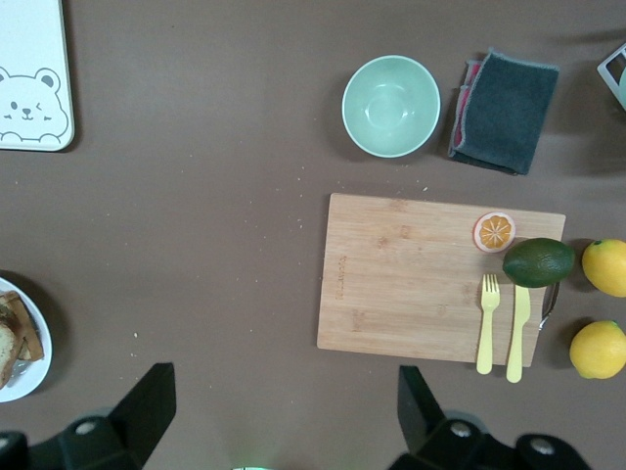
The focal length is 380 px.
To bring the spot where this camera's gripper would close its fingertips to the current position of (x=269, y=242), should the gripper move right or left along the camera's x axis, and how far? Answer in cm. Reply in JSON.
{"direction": "left", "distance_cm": 5.7}

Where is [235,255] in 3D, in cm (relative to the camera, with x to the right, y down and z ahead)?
(-12.0, 2.8, 56.5)

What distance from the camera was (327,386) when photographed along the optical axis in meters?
0.607

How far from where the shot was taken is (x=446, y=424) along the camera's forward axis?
0.355ft

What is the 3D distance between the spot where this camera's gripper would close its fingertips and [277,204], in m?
0.398

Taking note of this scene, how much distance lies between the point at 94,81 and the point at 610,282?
753mm

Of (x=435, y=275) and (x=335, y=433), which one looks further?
(x=335, y=433)

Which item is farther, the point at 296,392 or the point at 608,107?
the point at 296,392

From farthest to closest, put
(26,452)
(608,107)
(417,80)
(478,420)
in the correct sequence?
1. (478,420)
2. (608,107)
3. (417,80)
4. (26,452)

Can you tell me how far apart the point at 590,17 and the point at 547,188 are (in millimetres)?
216

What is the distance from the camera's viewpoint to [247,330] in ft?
1.940

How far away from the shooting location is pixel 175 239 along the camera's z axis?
565mm

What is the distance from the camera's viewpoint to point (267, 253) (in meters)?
0.562

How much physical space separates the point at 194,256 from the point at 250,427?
306 millimetres

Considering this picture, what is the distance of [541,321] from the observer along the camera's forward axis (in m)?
0.554

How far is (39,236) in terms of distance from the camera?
57.4cm

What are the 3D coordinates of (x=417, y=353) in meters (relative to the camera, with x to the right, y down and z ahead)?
(0.154, 0.178, 0.573)

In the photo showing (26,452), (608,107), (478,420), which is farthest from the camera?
(478,420)

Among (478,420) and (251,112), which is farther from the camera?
(478,420)

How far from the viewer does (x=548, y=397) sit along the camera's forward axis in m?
0.592

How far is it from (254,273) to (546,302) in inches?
17.06

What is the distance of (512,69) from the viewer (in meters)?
0.478

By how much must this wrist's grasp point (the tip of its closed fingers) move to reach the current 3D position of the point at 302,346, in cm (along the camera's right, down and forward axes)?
(-0.9, 11.2, 42.9)

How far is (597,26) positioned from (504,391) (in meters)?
0.526

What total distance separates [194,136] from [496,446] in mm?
519

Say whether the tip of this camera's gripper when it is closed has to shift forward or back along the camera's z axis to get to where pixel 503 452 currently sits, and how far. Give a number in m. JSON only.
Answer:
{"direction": "back", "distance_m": 0.062}

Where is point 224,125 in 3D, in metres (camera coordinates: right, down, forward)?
(-0.126, -0.154, 0.525)
